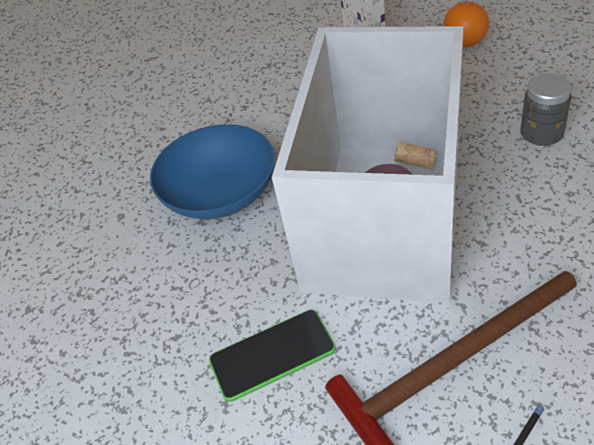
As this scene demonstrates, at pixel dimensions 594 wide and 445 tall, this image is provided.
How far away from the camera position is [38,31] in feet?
4.867

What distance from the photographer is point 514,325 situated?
79.9cm

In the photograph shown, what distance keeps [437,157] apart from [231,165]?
0.332m

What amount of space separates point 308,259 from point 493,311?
247 mm

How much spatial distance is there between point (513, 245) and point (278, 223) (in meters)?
0.339

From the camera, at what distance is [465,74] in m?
1.167

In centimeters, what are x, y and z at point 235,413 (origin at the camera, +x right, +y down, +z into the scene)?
(-7.3, 22.9, 79.7)

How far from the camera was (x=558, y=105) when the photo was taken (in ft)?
3.145

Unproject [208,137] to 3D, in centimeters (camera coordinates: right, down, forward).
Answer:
(-14.5, -13.9, 108.9)

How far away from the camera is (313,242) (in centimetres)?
81.4

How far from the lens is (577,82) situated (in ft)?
3.636

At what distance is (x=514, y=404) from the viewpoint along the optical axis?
0.749 meters

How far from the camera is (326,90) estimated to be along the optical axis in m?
0.947

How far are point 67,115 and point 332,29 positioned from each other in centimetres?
58.7

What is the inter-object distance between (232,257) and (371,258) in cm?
23.6

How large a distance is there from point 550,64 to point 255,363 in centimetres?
75.1

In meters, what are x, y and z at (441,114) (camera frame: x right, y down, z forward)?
(0.217, -0.163, 0.986)

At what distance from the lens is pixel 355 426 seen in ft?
2.431
